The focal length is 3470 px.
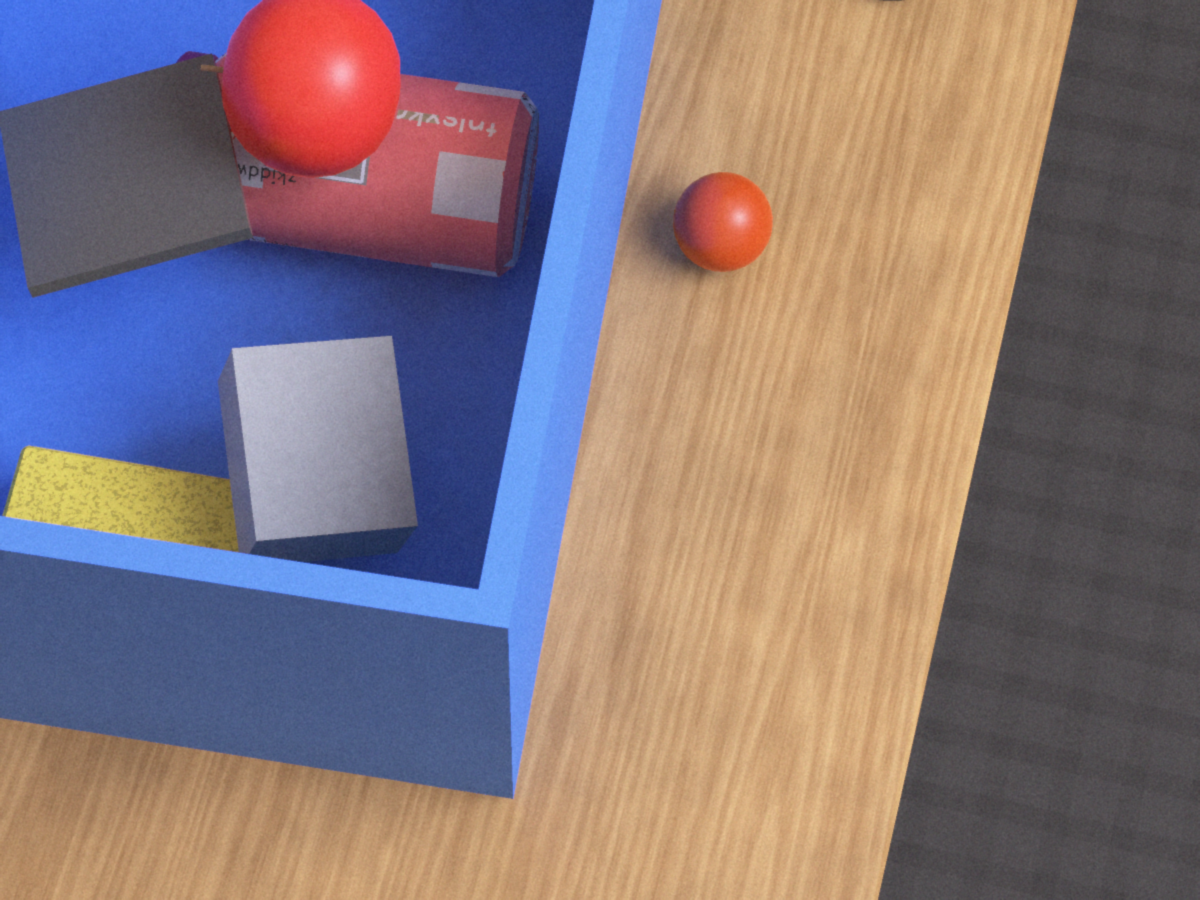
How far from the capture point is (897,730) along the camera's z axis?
55.34 inches

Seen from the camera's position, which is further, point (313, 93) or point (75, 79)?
point (75, 79)

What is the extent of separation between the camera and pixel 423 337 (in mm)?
1481

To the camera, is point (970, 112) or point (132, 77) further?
point (970, 112)

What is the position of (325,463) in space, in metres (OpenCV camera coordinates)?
(-0.108, 0.005, 1.361)

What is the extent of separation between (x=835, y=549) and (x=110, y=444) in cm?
30.7

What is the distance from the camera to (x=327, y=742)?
136.8 cm

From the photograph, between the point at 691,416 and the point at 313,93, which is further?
the point at 691,416

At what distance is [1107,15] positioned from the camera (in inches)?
103.28

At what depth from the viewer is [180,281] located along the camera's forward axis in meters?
1.492

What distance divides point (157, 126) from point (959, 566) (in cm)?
110.0

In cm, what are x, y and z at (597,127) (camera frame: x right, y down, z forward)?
(-0.1, -12.4, 133.3)

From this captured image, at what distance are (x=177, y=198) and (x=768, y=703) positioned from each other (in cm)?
31.6

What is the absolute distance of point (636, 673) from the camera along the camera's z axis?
4.644 ft

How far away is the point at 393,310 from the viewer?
4.878 ft

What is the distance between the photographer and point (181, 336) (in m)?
1.480

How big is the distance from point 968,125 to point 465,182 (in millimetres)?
245
